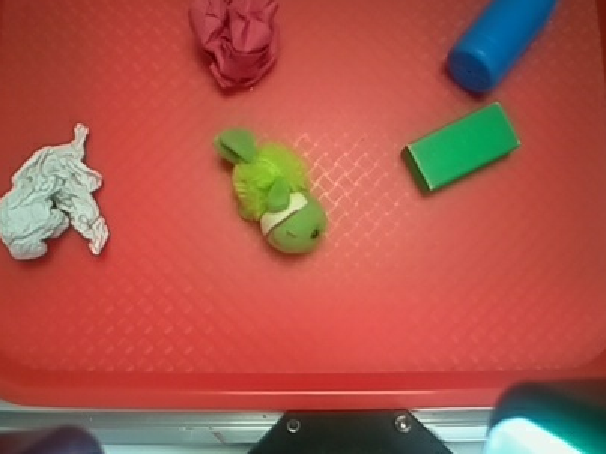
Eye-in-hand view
(1) Quick check: the green block @ (460, 146) wider than 2 cm? (Y/N)
Solution: Y
(2) What distance separates the tray @ (304, 384) from the camera in centimetres?
Solution: 28 cm
(3) What depth does the camera see the blue bottle @ (510, 21) at in centimetres?
Solution: 27 cm
(4) How far is the crumpled red cloth @ (235, 35) from the blue bottle @ (510, 21) in centimetres?
Solution: 16 cm
